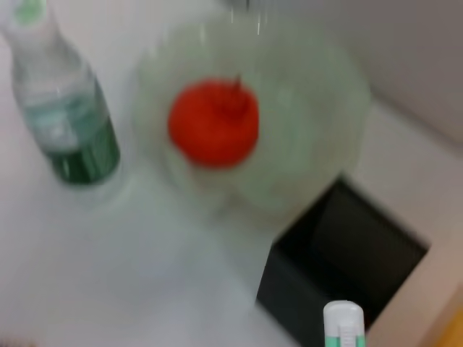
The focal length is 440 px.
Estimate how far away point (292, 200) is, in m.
0.393
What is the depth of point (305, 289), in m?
0.268
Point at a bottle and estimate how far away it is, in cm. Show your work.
Location: (64, 123)
Opposite edges: (17, 104), (94, 74)
Span in pixels = √((94 - 17)² + (104 - 74)²) = 83 px
Real span ≈ 5.6 cm
Depth = focal length · real span / span in pixels = 440 · 5.6 / 83 = 29.7 cm
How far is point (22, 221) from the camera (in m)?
0.393
